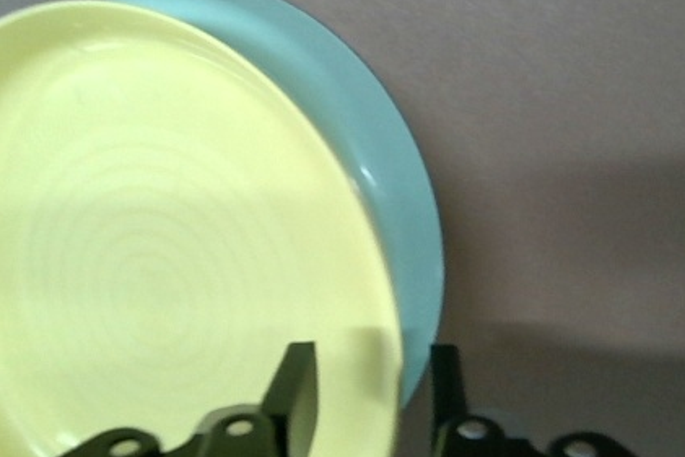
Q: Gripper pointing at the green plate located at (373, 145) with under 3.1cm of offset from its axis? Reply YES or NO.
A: NO.
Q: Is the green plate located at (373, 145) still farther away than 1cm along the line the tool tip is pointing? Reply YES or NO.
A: YES.
